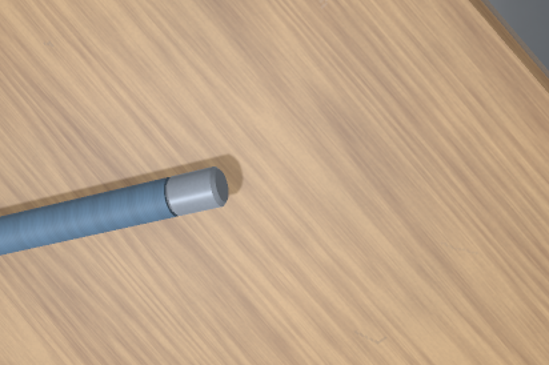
- What distance lies between the pen and the tips of the gripper in m? Digits only.
= 0.118
- Which way should the end effector shift to line up with the surface at (320, 272), left or right?
= right
- How deep is the surface at (195, 76) relative to the fingertips, in the gripper's pointing direction in m? Digits only.
= 0.101
